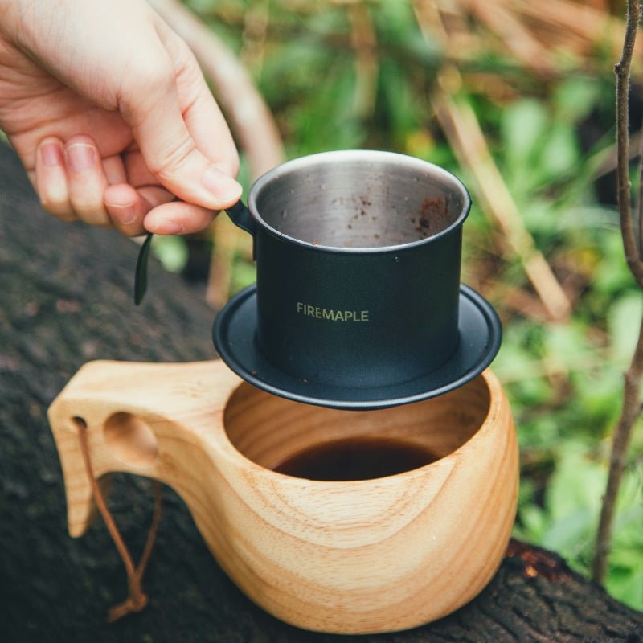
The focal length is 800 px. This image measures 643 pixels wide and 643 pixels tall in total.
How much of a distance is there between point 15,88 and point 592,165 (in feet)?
5.96

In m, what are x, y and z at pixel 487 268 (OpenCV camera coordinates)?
(0.51, -0.16, 2.47)

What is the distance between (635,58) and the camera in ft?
8.57

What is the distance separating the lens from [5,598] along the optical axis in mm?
1258

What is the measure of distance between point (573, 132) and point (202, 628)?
217cm

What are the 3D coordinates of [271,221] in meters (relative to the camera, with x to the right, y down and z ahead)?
(-0.06, -0.12, 0.97)

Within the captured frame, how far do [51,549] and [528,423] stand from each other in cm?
114

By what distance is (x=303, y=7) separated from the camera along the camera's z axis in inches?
114

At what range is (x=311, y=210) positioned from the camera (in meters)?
1.03

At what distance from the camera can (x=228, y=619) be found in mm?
1020

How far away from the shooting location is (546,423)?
1904mm

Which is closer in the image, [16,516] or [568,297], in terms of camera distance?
[16,516]

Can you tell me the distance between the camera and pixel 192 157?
105cm

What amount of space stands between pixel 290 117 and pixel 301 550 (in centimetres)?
240

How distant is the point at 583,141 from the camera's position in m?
2.71

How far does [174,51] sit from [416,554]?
2.56ft

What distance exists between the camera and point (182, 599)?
1074 millimetres

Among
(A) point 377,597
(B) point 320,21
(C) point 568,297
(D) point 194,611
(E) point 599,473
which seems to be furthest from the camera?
(B) point 320,21

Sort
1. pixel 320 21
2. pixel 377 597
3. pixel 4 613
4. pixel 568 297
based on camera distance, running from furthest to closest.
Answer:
1. pixel 320 21
2. pixel 568 297
3. pixel 4 613
4. pixel 377 597

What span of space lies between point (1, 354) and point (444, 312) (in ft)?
3.07

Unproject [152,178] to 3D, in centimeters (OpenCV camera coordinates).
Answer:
(-26, -22, 123)

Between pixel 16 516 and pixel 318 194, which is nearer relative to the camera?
pixel 318 194
